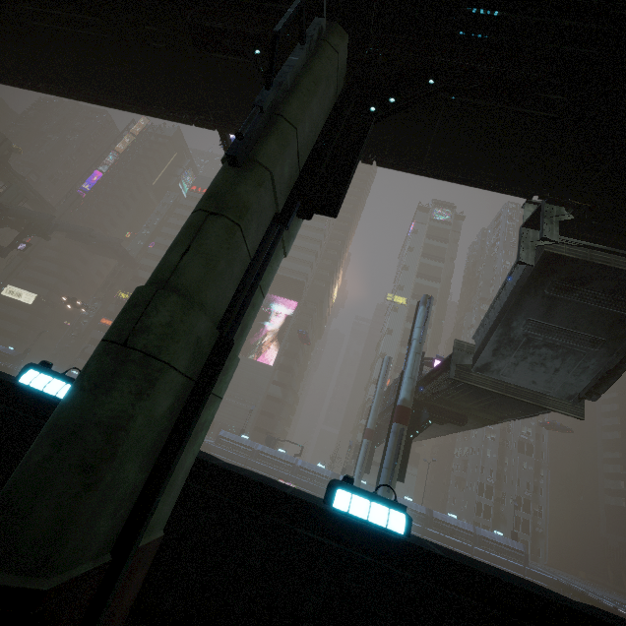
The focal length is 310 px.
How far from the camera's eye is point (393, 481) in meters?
17.3

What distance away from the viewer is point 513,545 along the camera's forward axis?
3871 centimetres

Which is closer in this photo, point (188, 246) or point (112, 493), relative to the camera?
point (112, 493)

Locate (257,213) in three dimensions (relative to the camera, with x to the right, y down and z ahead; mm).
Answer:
(-728, -1307, 4121)

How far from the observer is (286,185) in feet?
15.5

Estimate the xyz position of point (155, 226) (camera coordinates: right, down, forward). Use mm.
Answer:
(-37517, -20467, 74794)

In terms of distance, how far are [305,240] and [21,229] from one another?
48.7 metres

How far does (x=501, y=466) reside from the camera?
5578cm

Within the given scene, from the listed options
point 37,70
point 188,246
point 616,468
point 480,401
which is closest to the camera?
point 188,246

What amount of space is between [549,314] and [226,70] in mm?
13581

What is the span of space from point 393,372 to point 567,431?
2822cm

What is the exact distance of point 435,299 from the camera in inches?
2813

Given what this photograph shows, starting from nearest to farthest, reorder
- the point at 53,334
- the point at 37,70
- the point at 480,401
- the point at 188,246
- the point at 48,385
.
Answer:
the point at 188,246 < the point at 48,385 < the point at 37,70 < the point at 480,401 < the point at 53,334

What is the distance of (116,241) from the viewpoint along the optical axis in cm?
6318

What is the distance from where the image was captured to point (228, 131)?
34.6ft

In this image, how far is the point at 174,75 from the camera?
9.42 meters

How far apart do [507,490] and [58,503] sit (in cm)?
6914

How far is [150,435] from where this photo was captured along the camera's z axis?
3096 millimetres

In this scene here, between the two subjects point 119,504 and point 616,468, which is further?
point 616,468

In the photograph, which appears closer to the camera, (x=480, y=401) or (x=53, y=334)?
(x=480, y=401)

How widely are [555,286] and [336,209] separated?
10515mm

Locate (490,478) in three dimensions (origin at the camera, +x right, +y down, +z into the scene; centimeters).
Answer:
(3011, 2810, 5334)

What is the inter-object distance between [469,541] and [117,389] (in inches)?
1966
